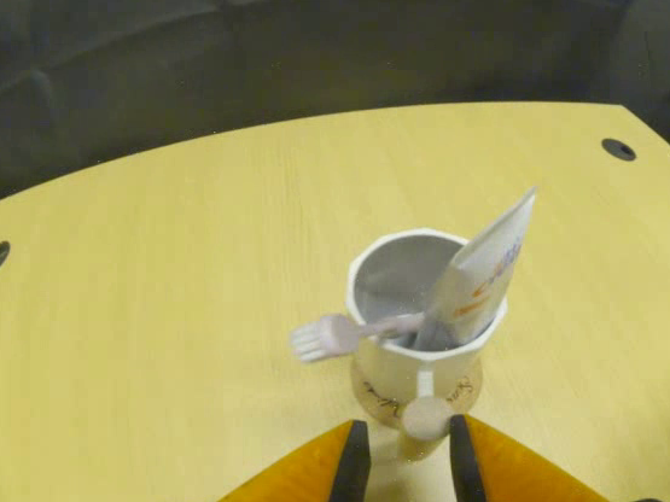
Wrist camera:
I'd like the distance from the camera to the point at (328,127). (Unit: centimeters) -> approx. 52.6 centimeters
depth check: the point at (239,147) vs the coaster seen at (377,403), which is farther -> the point at (239,147)
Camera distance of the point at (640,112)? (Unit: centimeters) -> approx. 60.2 centimeters
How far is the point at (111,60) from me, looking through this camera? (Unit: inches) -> approx. 17.9 inches
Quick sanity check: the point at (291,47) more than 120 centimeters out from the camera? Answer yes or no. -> no
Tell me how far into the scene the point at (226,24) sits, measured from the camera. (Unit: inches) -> approx. 17.9 inches
